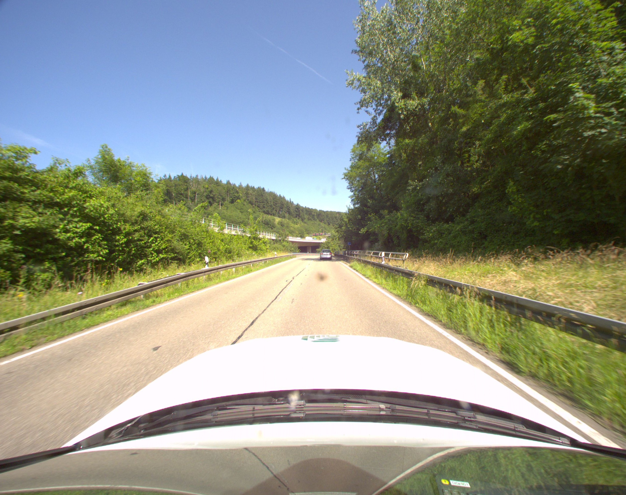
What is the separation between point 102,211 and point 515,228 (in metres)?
17.5

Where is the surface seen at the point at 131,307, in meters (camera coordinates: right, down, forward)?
(-4.87, 1.59, 6.15)

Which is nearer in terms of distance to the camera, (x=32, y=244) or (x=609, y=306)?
(x=609, y=306)

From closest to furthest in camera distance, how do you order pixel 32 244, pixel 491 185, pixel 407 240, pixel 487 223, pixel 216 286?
pixel 32 244, pixel 216 286, pixel 487 223, pixel 491 185, pixel 407 240

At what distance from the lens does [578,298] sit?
4.30m

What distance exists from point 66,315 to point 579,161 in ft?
43.7

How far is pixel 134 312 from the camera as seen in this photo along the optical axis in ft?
19.6

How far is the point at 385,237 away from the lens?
22.4 m

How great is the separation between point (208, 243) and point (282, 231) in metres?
42.9

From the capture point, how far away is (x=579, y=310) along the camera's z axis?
13.6 ft

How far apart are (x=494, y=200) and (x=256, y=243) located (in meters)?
27.0

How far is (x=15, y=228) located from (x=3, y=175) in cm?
125

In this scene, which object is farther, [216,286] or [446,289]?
[216,286]

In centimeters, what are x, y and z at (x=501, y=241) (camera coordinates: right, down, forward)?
(951, -25, 1213)

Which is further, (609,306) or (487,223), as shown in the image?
(487,223)

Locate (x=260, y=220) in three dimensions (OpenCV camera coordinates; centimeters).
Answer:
(-804, -364, 3311)

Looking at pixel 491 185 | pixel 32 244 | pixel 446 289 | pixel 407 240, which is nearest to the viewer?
pixel 446 289

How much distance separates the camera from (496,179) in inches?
529

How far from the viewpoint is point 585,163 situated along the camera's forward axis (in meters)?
7.11

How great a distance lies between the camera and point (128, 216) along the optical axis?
32.0 ft

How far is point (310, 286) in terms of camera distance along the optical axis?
9535mm

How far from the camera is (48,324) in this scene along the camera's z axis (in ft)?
14.1

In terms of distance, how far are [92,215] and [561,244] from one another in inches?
661
